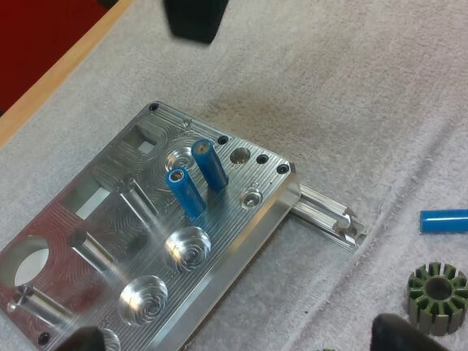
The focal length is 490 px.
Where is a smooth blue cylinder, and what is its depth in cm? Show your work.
Position in the image: (179, 182)
Endpoints: (176, 197), (195, 187)
Span in the image = √((195 - 176)² + (197 - 187)²) = 21 px
Actual span ≈ 1.7 cm
Depth = focal length × actual span / span in the image = 490 × 1.7 / 21 = 39.7 cm
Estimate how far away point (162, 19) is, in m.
0.68
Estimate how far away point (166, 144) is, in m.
0.47
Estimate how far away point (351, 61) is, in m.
0.54
